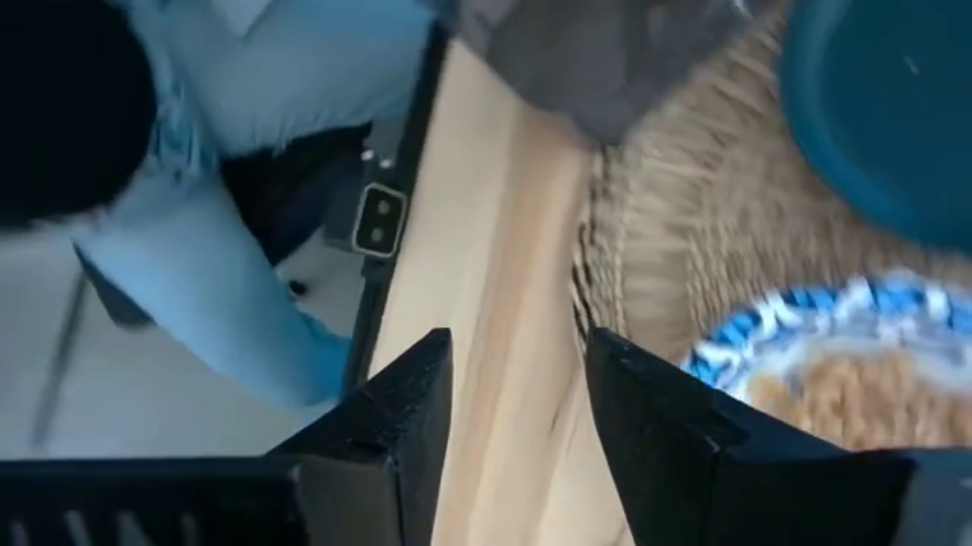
Teleop check — nudging the hand 0.063 m forward, would it still be short of the blue-and-white patterned bowl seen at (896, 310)? Write 1 for yes and 0 for no.
1
Lateral offset, tool tip to the blue-and-white patterned bowl?
right: 0.160 m
